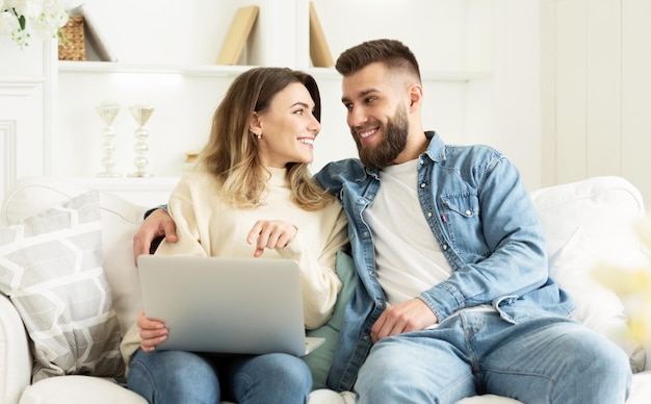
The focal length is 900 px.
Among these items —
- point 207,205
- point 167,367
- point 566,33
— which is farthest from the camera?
point 566,33

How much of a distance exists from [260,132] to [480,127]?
1.97 m

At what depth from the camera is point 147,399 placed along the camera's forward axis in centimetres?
204

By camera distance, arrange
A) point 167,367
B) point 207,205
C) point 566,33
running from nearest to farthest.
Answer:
point 167,367, point 207,205, point 566,33

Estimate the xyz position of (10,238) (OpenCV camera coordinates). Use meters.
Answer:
(-0.77, 0.09, 2.21)

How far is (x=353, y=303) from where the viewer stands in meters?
2.29

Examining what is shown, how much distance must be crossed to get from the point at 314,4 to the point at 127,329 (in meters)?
2.37

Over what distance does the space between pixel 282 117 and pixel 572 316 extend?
0.95 m

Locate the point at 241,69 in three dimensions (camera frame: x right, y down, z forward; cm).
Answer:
(-37, -58, 398)

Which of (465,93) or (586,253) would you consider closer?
(586,253)

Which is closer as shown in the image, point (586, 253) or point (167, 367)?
point (167, 367)

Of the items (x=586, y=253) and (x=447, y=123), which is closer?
(x=586, y=253)

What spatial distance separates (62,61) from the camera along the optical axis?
3805 millimetres

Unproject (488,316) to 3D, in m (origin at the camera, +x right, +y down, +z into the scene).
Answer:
(0.39, 0.28, 2.19)

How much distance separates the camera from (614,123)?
12.3ft

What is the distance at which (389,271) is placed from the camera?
2.34 meters

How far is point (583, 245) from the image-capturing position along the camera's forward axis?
8.04 feet

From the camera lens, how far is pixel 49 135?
12.3ft

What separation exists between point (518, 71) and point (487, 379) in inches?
92.4

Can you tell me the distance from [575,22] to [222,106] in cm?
202

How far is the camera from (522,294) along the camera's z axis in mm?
2270

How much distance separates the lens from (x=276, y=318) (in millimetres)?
1973

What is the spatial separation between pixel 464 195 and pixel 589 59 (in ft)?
5.81
